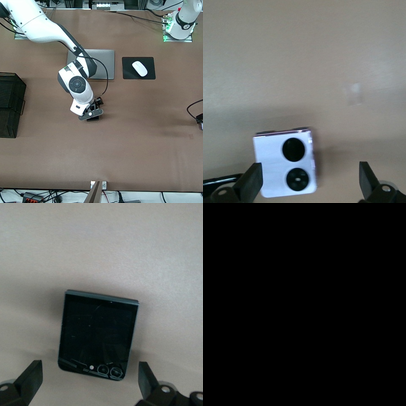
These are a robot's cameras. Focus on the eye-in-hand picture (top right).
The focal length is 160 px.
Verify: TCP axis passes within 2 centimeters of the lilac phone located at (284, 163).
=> Nope.
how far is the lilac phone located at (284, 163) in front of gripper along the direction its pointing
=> 4.8 centimeters.
